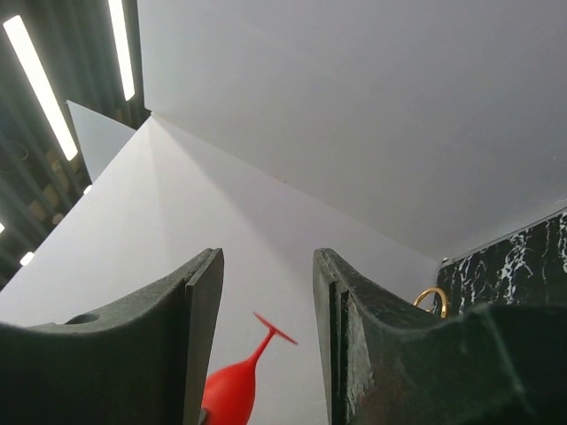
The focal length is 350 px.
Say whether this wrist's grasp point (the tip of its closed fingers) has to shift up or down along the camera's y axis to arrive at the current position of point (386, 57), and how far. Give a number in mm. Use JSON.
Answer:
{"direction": "up", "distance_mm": 299}

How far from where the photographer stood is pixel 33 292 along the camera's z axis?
752mm

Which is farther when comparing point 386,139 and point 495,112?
point 386,139

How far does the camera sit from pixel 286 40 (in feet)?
2.19

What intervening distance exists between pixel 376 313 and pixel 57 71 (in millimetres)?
2891

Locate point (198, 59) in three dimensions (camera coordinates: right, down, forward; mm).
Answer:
(-194, -355, 789)

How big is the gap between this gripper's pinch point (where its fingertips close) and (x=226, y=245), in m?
0.76

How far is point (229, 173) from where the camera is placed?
97.9 centimetres

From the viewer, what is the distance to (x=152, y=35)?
786 mm

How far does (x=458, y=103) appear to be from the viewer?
626mm

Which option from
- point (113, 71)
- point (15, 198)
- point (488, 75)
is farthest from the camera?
point (113, 71)

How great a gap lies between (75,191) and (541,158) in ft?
10.71

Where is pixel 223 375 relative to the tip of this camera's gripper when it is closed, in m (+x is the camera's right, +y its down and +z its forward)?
(-0.068, 0.185, 0.288)

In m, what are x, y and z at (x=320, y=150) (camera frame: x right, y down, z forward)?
(0.089, -0.160, 0.862)

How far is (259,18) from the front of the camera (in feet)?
2.14

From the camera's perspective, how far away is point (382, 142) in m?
0.77

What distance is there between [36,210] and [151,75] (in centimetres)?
236.3

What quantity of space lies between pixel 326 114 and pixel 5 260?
292.5 cm

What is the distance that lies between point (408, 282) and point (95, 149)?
1.12 meters

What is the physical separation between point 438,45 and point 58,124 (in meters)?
2.55

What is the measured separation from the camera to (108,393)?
0.06 meters

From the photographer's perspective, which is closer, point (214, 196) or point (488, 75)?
point (488, 75)

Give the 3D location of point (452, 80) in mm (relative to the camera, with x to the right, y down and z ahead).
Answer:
(291, -235, 599)

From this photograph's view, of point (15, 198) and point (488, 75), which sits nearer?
point (488, 75)

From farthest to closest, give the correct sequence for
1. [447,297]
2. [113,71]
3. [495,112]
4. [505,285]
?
[113,71]
[447,297]
[505,285]
[495,112]

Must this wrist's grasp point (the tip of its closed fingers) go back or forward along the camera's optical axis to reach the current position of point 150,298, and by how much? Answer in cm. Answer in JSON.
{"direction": "back", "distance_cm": 6.2}

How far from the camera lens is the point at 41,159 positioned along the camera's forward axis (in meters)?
2.41
